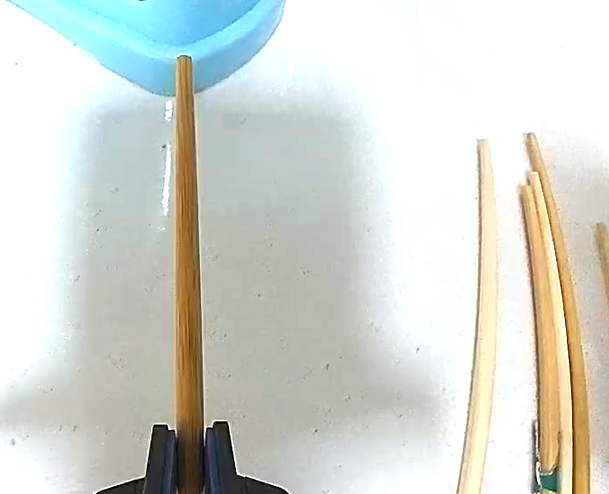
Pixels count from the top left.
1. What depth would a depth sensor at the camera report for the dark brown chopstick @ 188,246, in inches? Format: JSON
{"value_in": 5.7}
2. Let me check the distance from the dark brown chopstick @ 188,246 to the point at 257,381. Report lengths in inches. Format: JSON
{"value_in": 1.8}
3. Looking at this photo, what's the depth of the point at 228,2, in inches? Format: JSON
{"value_in": 6.4}
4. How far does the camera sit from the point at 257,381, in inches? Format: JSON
{"value_in": 6.3}
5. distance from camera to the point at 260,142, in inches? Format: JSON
{"value_in": 7.4}
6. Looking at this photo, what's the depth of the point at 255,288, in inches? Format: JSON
{"value_in": 6.7}
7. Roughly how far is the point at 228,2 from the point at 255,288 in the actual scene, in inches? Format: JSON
{"value_in": 3.6}
